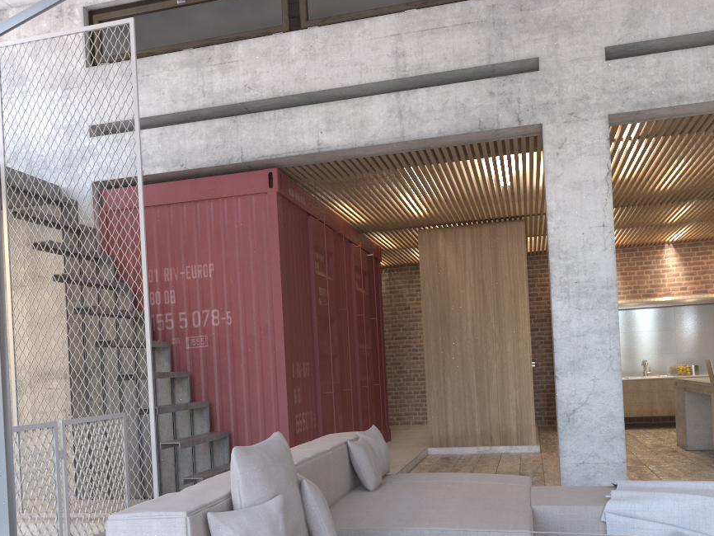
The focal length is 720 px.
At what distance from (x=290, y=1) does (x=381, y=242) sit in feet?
17.2

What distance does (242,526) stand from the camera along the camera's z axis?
2.55m

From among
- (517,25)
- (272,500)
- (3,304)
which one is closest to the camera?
(272,500)

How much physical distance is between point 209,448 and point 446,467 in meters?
3.24

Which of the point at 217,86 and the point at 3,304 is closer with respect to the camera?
the point at 3,304

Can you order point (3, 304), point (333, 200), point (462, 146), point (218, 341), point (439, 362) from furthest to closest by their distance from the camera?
point (439, 362) → point (333, 200) → point (462, 146) → point (218, 341) → point (3, 304)

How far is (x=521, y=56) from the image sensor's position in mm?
6460

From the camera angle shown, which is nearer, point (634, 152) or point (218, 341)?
point (218, 341)

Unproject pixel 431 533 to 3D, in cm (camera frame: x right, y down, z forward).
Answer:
(37, 132, 347)

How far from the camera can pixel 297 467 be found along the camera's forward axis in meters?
3.59

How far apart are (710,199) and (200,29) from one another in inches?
266

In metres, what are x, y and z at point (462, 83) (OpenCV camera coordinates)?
(0.91, -1.57, 6.55)

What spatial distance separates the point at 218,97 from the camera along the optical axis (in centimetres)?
710

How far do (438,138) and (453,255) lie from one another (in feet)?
12.8

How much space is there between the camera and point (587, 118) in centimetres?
626

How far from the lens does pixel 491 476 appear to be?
193 inches

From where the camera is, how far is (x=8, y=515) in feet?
9.30

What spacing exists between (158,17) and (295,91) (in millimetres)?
1697

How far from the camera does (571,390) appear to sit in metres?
6.00

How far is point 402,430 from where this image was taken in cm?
1290

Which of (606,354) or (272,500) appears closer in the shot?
(272,500)

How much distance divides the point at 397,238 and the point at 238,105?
478 centimetres

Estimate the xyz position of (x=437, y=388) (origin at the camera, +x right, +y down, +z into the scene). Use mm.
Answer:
(1140, 1706, 10122)
